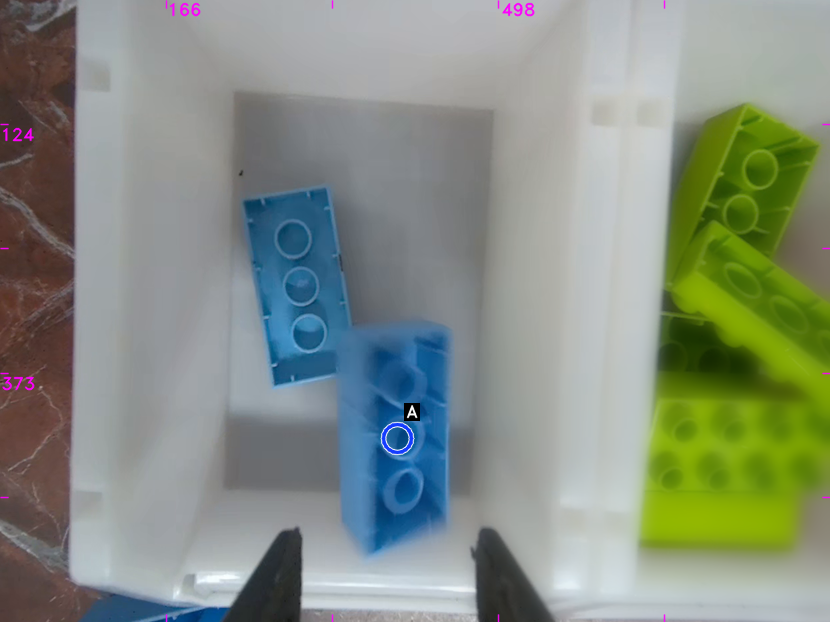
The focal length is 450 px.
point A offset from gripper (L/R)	0.4 cm right
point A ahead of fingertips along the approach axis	4.2 cm
